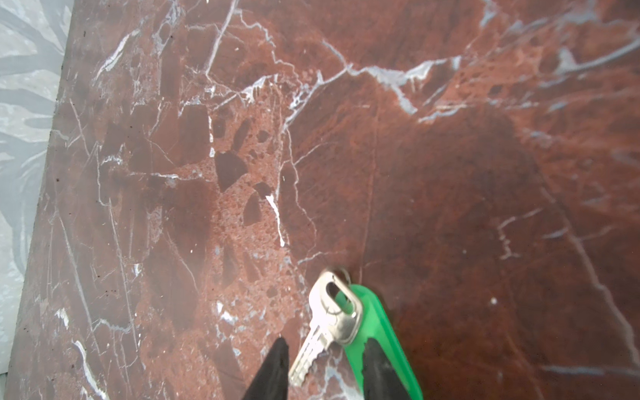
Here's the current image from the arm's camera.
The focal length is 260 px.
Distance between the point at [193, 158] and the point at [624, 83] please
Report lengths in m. Approx. 0.202 meters.
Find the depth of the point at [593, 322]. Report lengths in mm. Approx. 67 millimeters.
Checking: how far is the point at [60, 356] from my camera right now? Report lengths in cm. Approx. 29.5 centimeters.
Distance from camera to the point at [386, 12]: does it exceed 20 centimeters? No.
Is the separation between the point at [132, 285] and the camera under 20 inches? Yes.
